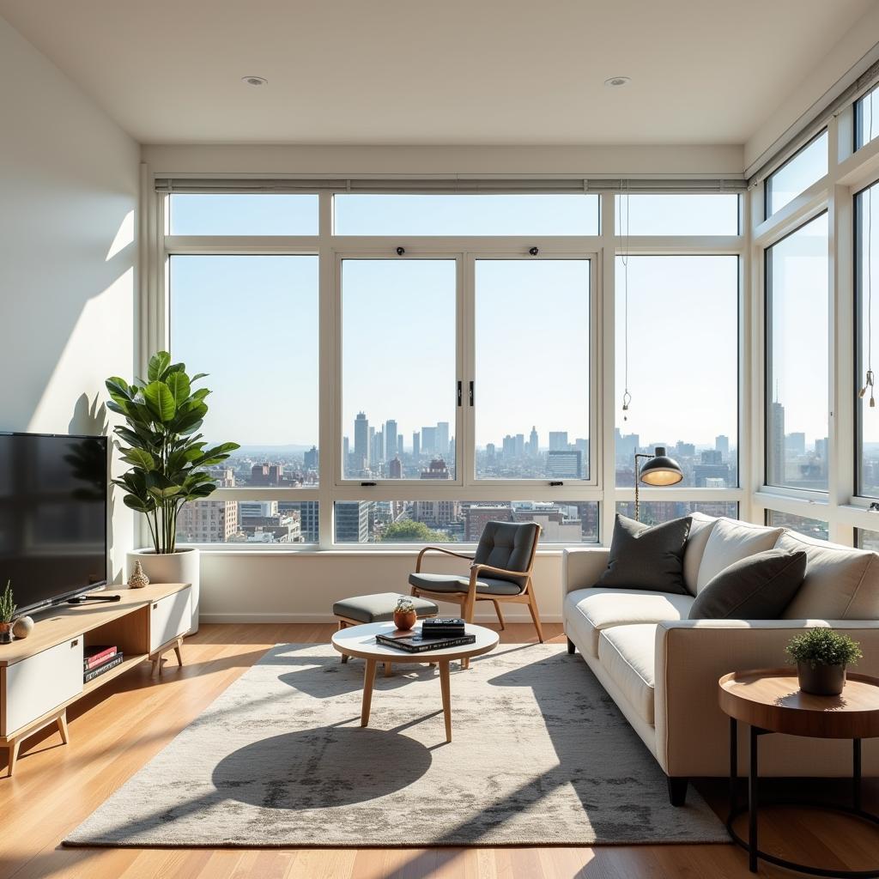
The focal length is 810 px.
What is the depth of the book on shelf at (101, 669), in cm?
389.5
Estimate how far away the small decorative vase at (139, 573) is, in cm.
469.5
